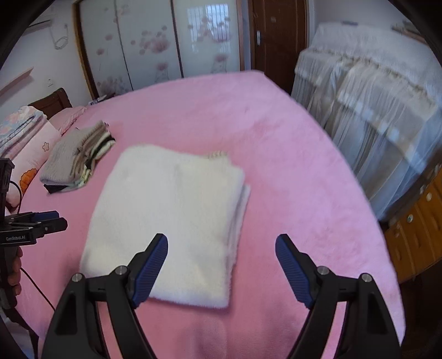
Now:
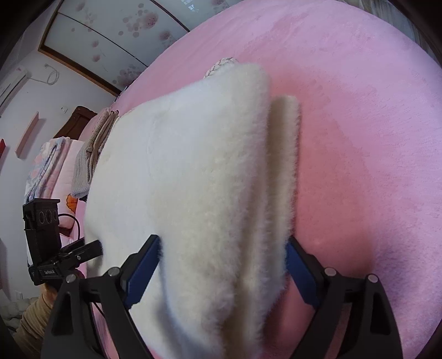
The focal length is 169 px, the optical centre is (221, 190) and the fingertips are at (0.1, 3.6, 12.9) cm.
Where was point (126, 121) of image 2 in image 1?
[143, 153]
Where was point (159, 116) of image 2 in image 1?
[176, 168]
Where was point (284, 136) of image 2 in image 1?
[240, 208]
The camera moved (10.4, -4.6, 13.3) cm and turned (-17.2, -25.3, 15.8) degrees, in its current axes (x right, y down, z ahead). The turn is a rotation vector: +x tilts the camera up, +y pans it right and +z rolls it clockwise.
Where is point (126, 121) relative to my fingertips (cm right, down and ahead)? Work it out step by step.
In image 1: (143, 153)
Lens distortion: too large to triangulate
Depth by eye ≈ 22.7 cm
Right of the camera ≈ -15.5 cm
Down from the camera ≈ -11.3 cm
Offset = (right, down, depth) − fingertips = (-15.5, -11.3, 22.7) − (0.1, 3.6, 12.9) = (-15.6, -14.9, 9.8) cm
If I closed now, would that point be between the fingertips? no
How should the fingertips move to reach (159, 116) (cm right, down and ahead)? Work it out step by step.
In image 1: (176, 168)
Lens distortion: too large to triangulate
Depth by eye ≈ 17.1 cm
Right of the camera ≈ -7.1 cm
Down from the camera ≈ -8.5 cm
Offset = (right, down, depth) − fingertips = (-7.1, -8.5, 17.1) − (0.1, 3.6, 12.9) = (-7.2, -12.1, 4.2) cm
If I closed now, would that point be between the fingertips? no
